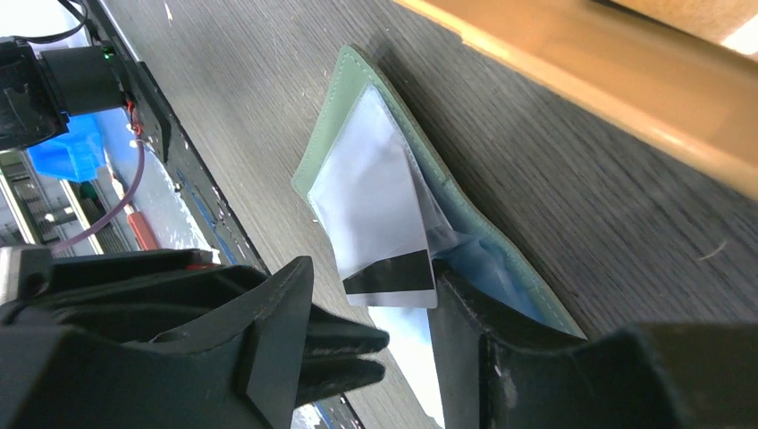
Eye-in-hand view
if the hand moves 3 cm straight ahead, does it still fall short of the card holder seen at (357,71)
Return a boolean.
true
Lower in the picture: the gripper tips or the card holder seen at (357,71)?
the gripper tips
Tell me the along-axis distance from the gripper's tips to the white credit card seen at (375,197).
around 1.8 cm
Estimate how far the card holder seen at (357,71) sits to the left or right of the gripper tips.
0.3 cm left
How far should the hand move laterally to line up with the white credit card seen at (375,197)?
0.4 cm right
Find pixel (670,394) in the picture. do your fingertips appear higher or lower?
higher
